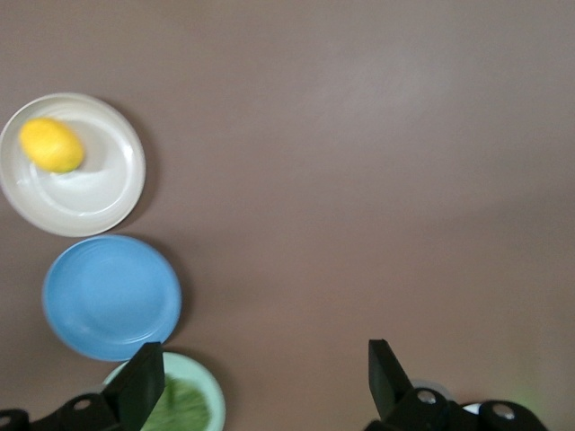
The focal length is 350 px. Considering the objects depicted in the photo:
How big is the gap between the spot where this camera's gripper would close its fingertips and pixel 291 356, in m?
0.456

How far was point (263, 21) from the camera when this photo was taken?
49.7cm

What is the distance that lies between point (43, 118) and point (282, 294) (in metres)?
0.431

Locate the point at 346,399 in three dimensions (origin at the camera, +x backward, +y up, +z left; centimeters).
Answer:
(-60.4, -31.9, -9.9)

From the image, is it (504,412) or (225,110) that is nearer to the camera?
(504,412)

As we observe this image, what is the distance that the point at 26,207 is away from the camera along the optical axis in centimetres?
51.4

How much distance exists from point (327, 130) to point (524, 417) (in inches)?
18.63

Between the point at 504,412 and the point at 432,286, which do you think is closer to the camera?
the point at 504,412

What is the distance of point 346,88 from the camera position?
518mm

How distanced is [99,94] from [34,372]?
0.461 m

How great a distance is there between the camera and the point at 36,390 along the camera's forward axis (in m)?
0.573

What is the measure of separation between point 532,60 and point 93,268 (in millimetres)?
737

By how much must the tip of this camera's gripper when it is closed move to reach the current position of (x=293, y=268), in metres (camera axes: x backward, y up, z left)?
(-0.397, -0.023, -0.016)

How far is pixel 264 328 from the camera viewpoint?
57.4 cm

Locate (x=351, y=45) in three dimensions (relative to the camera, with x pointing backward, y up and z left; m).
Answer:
(-0.508, 0.252, -0.091)

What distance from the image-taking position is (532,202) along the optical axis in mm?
558

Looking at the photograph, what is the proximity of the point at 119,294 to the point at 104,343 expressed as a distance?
8.3 cm

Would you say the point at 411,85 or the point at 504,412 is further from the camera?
the point at 411,85

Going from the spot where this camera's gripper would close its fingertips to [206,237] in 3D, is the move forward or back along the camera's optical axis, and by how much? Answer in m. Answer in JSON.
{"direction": "forward", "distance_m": 0.382}

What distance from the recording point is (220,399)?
0.573 m

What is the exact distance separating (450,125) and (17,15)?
650 mm

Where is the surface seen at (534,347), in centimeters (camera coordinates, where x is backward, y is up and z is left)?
(-60.0, -22.7, -42.6)

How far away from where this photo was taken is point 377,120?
52.7 centimetres

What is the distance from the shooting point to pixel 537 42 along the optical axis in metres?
0.514

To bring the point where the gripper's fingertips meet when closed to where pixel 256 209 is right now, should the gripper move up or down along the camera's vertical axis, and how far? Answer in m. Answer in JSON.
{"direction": "up", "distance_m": 0.071}
